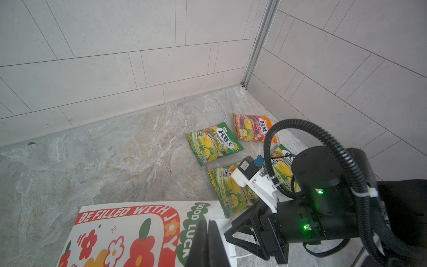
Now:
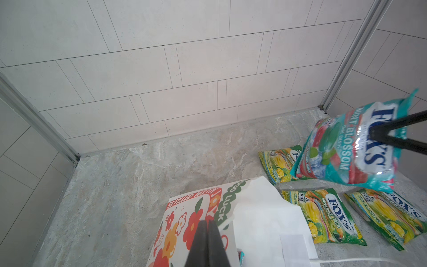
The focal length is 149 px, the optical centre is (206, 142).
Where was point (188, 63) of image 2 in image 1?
[73, 23]
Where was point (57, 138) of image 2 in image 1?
out of view
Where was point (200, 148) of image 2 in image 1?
[118, 139]
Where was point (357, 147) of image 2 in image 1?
moved
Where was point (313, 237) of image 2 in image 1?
[235, 207]
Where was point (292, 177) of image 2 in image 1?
[218, 155]
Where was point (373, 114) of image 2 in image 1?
moved
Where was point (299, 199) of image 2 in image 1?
[224, 175]
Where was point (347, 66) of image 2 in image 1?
[259, 45]
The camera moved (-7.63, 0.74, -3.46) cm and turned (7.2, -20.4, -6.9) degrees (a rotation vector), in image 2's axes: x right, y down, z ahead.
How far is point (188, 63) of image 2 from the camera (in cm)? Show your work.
Match in image 1: (73, 23)
Lens distortion: small, but non-square pixels can throw off triangulation
Estimated depth: about 51.0 cm
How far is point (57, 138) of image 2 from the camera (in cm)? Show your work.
Match in image 1: out of view, so can't triangulate
Estimated depth: about 56.1 cm
